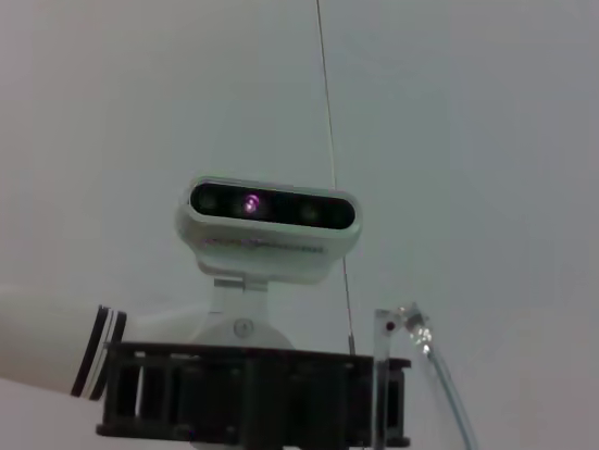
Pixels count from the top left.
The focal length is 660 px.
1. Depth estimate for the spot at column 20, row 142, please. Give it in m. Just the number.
0.702
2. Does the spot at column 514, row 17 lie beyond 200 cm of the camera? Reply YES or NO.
NO.
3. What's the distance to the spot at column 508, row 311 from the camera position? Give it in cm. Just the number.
71.2
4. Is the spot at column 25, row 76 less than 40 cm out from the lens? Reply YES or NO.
NO.
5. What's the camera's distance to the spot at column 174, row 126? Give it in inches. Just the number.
27.6
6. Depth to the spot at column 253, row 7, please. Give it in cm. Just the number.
69.8
